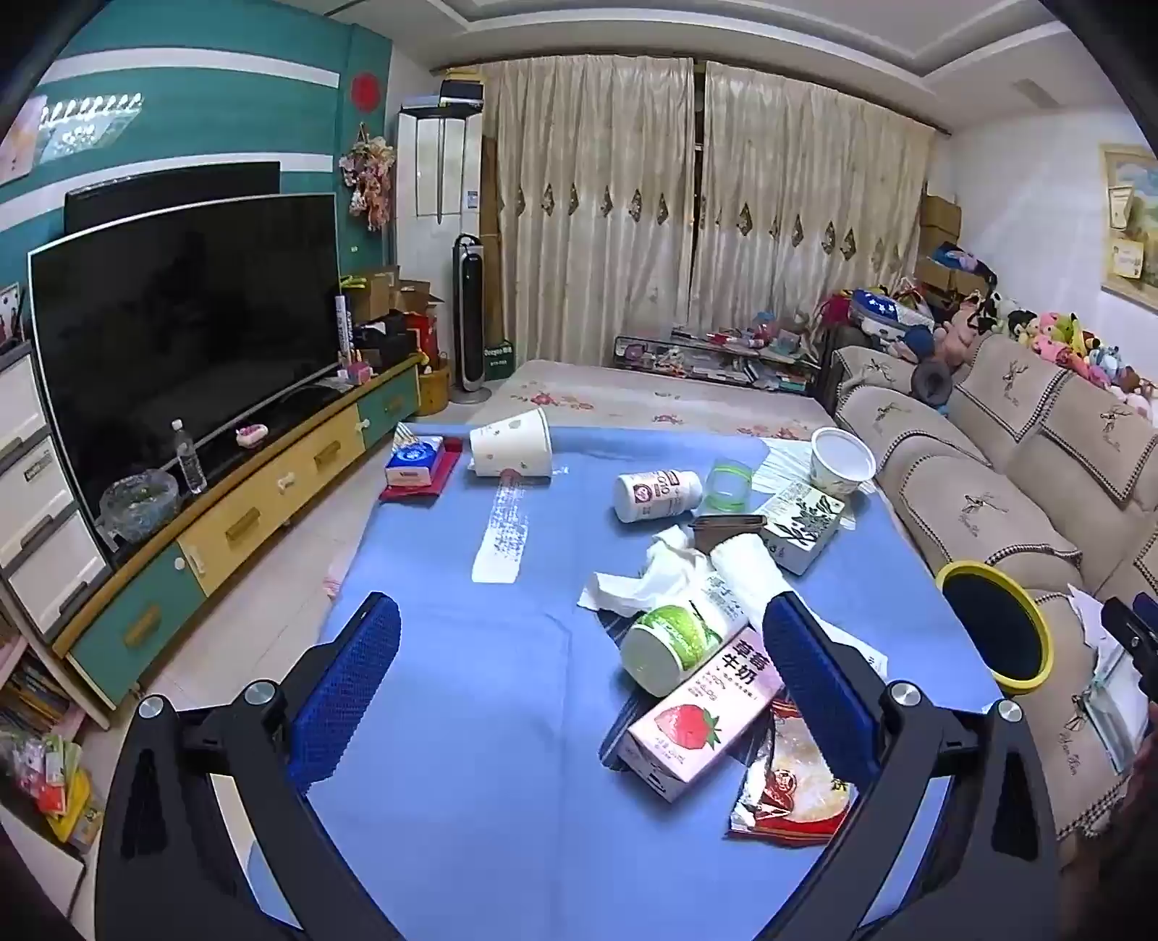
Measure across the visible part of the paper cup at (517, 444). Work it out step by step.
Actual span ≈ 8.5 cm
Edges: (472, 449), (550, 441)
Apparent span = √((550 − 472)² + (449 − 441)²) = 78 px
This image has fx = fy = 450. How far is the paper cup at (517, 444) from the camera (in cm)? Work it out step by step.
Depth = focal length × actual span ÷ apparent span = 450 × 8.5 ÷ 78 = 49.0 cm
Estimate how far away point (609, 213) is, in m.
2.462
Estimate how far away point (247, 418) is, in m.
1.377
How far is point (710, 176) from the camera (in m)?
2.241
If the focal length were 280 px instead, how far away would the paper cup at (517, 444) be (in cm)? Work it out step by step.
Depth = focal length × actual span ÷ apparent span = 280 × 8.5 ÷ 78 = 30.5 cm
